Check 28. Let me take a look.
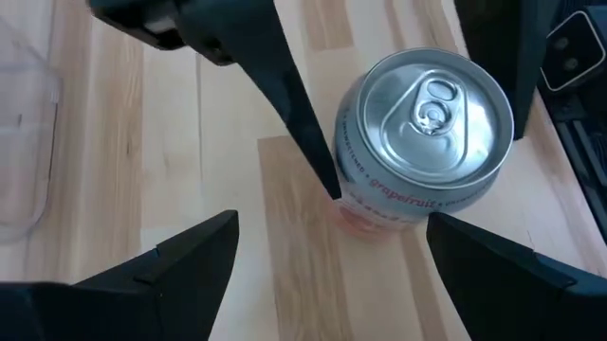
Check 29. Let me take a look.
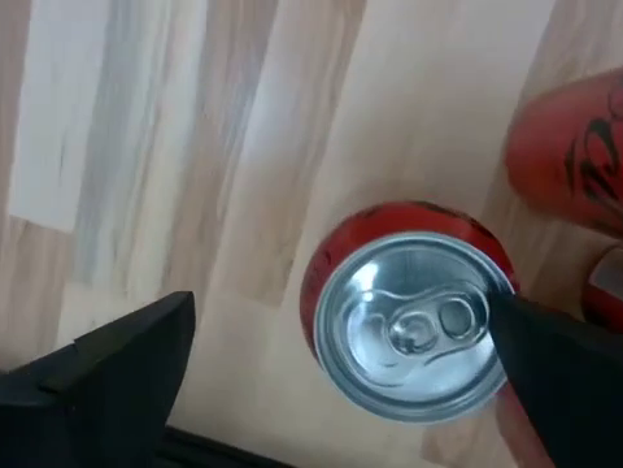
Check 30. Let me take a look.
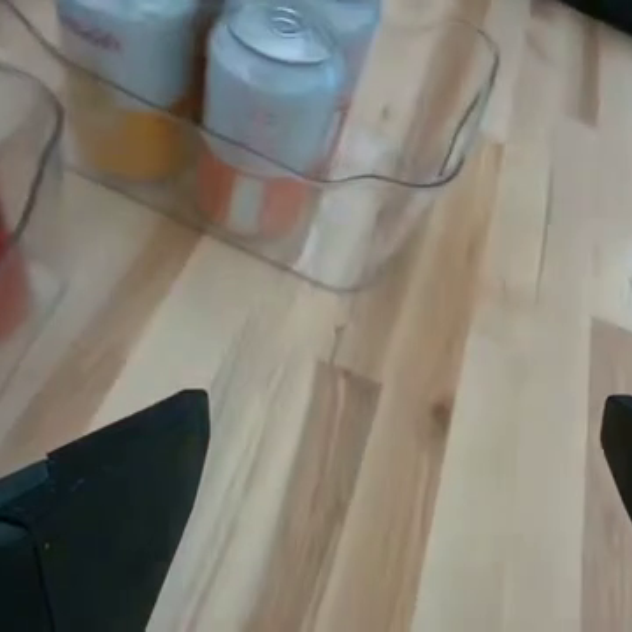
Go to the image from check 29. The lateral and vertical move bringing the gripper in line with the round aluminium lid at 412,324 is 21 mm right and 9 mm down.
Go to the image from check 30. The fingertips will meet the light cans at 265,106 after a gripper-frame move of 54 mm left, 60 mm up and 192 mm forward.
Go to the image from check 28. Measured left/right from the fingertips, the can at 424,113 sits 31 mm right.
